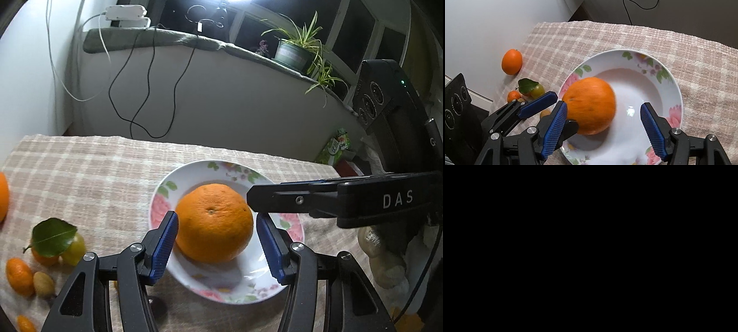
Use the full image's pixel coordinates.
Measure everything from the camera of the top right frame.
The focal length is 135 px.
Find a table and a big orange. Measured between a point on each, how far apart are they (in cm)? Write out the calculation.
Table: pixel (710, 84), depth ≈ 14.8 cm
Big orange: pixel (590, 105), depth ≈ 13.9 cm
Difference across the image ≈ 17.2 cm
Depth difference = 14.8 - 13.9 = 0.9 cm
Total distance = √(difference across the image² + depth difference²) = √(17.2² + 0.9²) = 17.2 cm
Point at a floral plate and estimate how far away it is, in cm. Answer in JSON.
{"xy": [671, 82], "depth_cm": 14.6}
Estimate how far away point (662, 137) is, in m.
0.068
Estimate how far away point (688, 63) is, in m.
0.177
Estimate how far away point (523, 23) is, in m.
0.411
